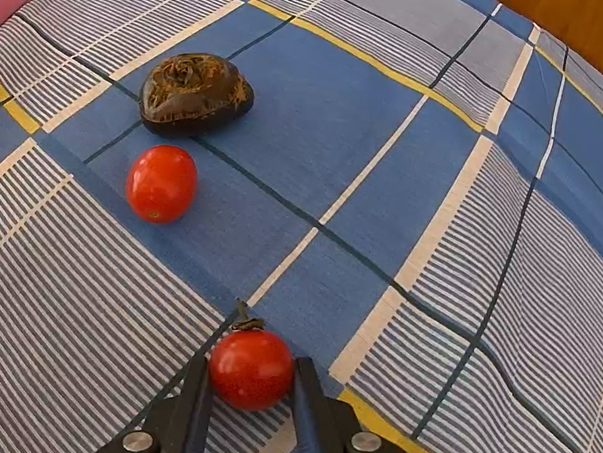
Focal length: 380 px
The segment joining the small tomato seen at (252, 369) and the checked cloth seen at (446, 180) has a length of 12.4 cm.
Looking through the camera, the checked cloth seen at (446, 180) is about 15.8 cm away.
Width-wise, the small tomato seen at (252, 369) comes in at 2.6 cm.
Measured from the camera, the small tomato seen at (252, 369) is 10.7 cm away.
